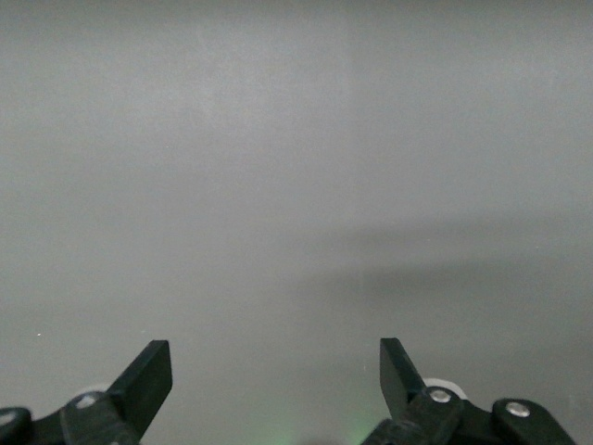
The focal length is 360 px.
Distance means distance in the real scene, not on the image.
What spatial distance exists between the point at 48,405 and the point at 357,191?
2.225ft

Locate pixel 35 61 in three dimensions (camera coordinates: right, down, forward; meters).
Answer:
(-0.392, -0.245, 0.529)

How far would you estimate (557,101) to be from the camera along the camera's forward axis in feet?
1.71

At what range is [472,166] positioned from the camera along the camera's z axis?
54.3cm

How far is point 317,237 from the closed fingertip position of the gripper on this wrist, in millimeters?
414

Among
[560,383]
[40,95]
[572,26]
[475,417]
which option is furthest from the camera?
[560,383]

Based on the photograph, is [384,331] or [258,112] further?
[384,331]

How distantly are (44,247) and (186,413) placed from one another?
380mm

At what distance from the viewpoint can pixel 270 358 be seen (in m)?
0.62

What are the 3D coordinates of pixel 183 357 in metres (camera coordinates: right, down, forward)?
(-0.202, 0.229, 0.627)

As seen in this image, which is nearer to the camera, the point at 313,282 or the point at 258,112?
the point at 258,112

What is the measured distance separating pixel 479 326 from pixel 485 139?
306 millimetres

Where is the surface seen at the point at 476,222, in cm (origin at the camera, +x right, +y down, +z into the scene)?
(27.8, -0.7, 56.1)

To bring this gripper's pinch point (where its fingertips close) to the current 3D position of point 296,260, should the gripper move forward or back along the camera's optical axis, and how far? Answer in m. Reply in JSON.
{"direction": "forward", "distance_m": 0.419}

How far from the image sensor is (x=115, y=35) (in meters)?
0.52

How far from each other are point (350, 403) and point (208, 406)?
256mm

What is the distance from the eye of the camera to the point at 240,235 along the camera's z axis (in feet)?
1.89

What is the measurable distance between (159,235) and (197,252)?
67mm

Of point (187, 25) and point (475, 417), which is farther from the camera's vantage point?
point (187, 25)

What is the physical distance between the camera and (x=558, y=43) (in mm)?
504

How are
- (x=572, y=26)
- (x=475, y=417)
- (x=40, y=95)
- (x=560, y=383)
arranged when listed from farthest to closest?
(x=560, y=383) > (x=40, y=95) > (x=572, y=26) > (x=475, y=417)

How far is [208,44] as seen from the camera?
1.697ft

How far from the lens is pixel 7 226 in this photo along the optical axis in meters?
0.58

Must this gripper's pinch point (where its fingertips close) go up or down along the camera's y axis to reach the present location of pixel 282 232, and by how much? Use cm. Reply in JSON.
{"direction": "up", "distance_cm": 5.3}

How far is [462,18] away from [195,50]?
1.260 ft

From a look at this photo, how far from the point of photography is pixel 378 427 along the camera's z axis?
85 mm

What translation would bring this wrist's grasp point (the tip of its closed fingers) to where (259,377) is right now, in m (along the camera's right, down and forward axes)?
(-0.059, 0.204, 0.466)
